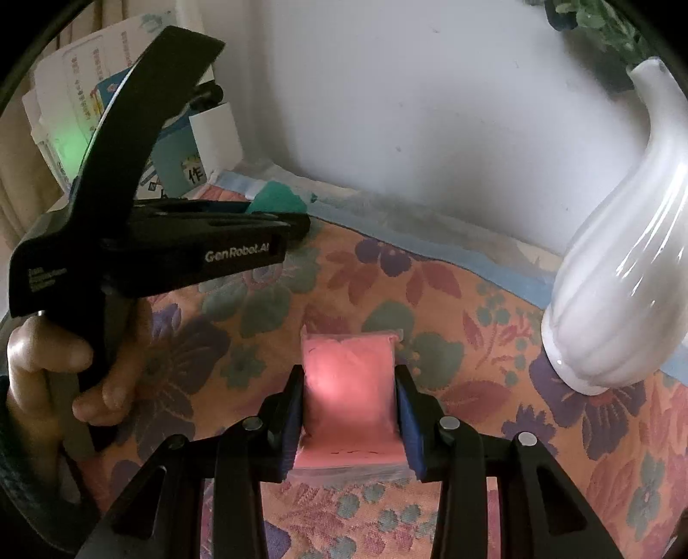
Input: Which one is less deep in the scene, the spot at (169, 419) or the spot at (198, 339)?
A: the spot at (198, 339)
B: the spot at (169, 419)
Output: B
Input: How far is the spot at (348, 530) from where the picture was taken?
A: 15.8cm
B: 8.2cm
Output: B
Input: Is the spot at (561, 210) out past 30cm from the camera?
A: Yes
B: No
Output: B
